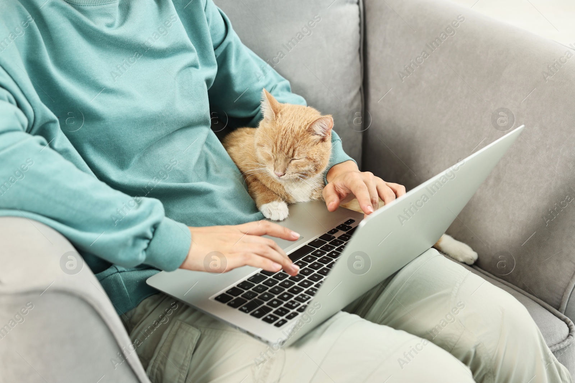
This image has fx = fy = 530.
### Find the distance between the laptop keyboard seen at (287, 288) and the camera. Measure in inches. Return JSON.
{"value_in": 29.4}

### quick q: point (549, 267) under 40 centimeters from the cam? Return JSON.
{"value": false}

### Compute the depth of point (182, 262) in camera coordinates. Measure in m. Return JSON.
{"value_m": 0.688}

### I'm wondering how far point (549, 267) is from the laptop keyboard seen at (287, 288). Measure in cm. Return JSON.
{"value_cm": 51.5}

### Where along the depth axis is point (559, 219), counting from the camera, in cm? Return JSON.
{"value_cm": 93.5}

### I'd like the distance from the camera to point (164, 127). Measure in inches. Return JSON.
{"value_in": 33.3}

